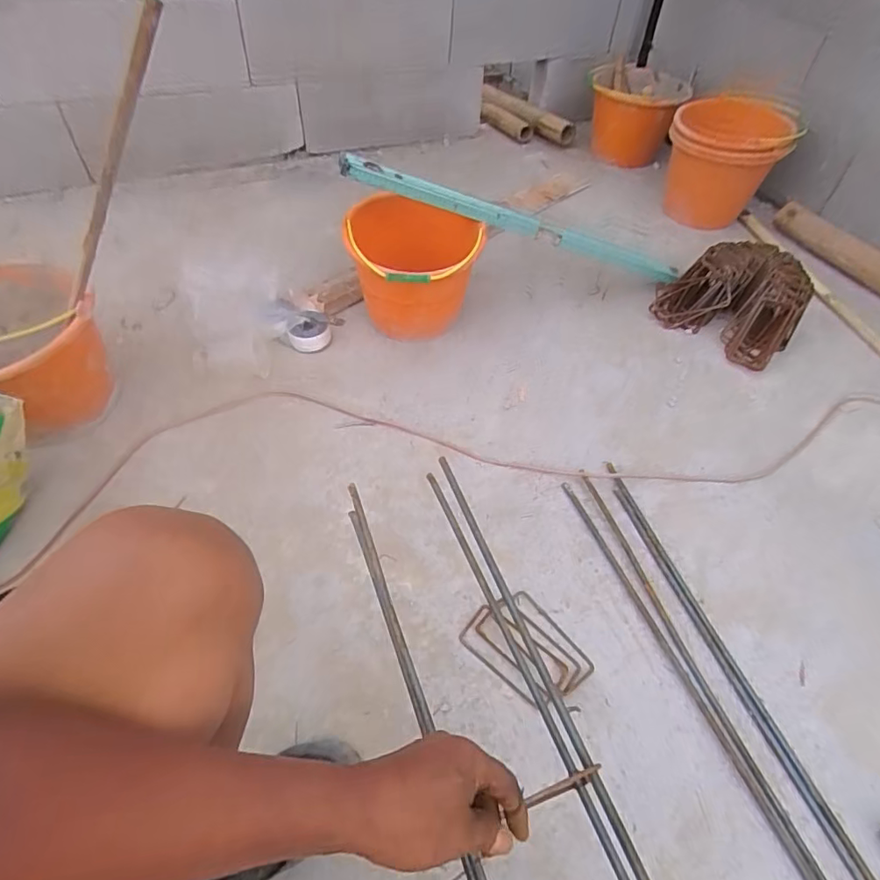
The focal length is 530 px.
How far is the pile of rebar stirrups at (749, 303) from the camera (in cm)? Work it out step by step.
Endpoints: (659, 285), (783, 350)
Real size: about 31.8 cm
Size in the image = sqrt((783 - 659)^2 + (350 - 285)^2) = 140 px
Depth = focal length * real size / size in the image = 530 * 31.8 / 140 = 120.4 cm
